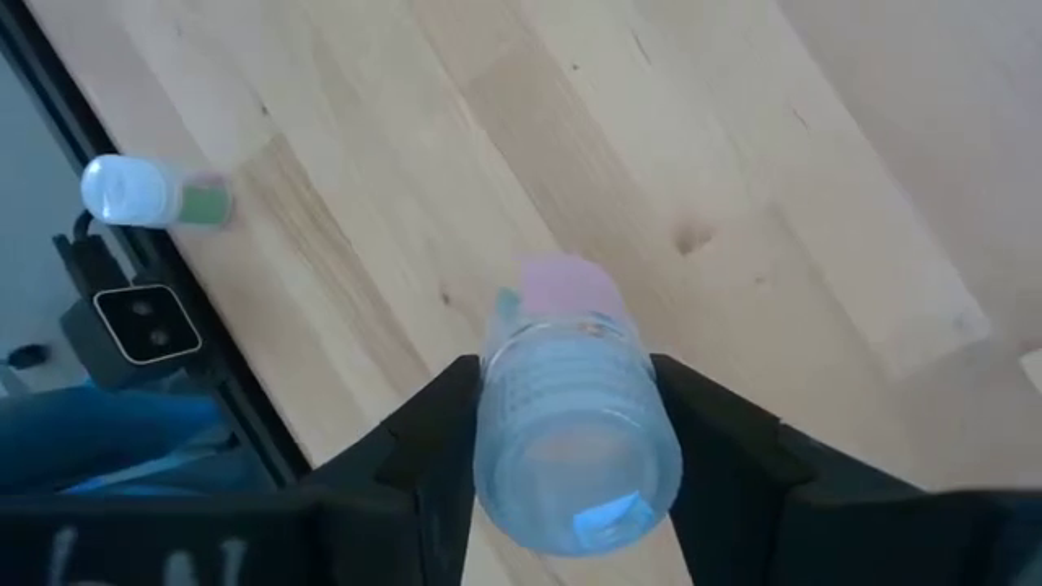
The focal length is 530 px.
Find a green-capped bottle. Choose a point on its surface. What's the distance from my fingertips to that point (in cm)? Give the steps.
Where the fingertips would meet: at (566, 379), depth ≈ 10.9 cm
Green-capped bottle: at (152, 192), depth ≈ 25.0 cm
Forward = object depth - fingertip depth = 25.0 - 10.9 = 14.1 cm
Right of the fingertips ≈ -18.4 cm
Down from the fingertips ≈ -6.5 cm
Straight-line distance = √(forward² + right² + down²) = √(14.1² + (-18.4)² + (-6.5)²) = 24.1 cm
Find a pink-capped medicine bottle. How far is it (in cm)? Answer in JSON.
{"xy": [573, 432], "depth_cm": 7.7}
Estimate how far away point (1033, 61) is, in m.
0.217
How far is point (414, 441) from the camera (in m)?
0.068
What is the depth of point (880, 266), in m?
0.235
